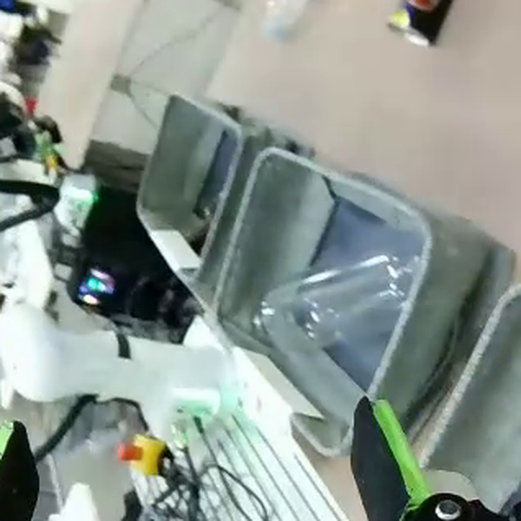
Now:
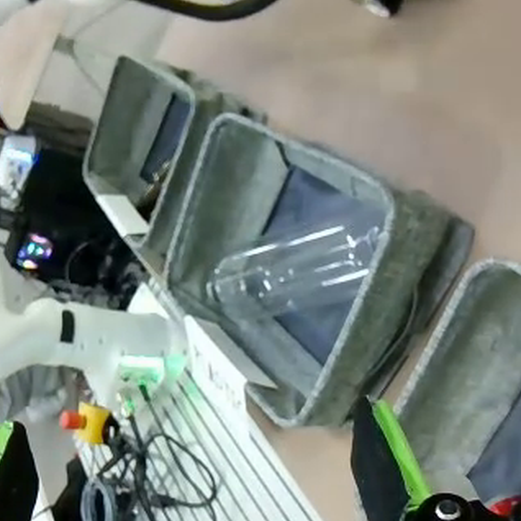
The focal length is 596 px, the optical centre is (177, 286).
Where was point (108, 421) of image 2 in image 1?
[164, 453]
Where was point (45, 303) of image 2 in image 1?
[101, 336]
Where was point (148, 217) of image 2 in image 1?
[199, 251]
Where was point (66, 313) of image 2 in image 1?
[121, 346]
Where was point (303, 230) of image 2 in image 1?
[349, 261]
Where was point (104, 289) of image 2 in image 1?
[164, 323]
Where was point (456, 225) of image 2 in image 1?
[496, 251]
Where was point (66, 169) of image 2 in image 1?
[125, 206]
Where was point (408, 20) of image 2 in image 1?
[446, 47]
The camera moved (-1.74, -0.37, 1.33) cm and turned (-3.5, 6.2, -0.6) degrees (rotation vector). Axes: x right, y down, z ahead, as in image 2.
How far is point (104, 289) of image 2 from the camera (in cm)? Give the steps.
In image 1: (164, 323)
Lens distortion: small
Without the rotation = (164, 323) rotated by (3.5, -6.2, 0.6) degrees = (99, 286)
Parallax in x = 99 - 104 = -5 px, too small to triangulate
Estimated depth ~ 292.4 cm
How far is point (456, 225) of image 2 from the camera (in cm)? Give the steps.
In image 1: (496, 251)
Lens distortion: too large to triangulate
Estimated depth ~ 47.9 cm
